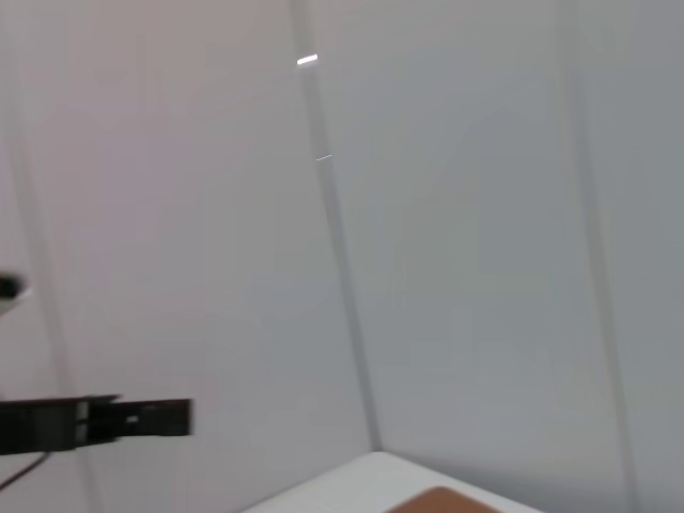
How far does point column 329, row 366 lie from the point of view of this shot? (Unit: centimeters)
approximately 83.0 centimeters

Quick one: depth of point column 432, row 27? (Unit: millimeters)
approximately 697 millimeters

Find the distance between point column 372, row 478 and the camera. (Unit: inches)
approximately 31.7 inches

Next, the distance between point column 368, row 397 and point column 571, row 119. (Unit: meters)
approximately 0.415 meters

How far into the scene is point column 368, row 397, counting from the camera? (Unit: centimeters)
approximately 83.3 centimeters

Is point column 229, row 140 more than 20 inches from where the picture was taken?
yes

